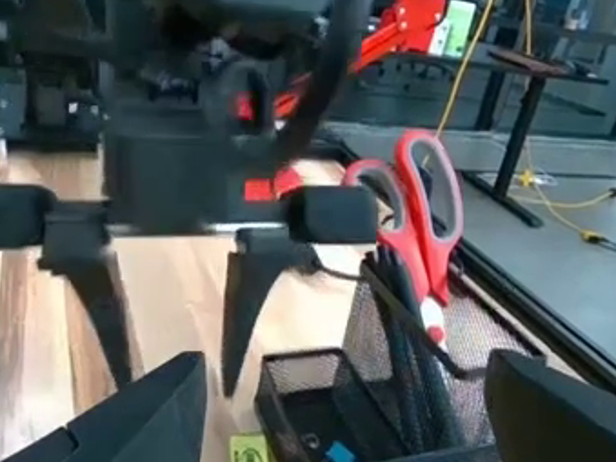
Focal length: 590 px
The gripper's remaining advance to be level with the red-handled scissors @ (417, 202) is 0.220 m.
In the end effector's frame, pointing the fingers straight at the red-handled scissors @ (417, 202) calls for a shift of 0.053 m to the right and 0.021 m down.
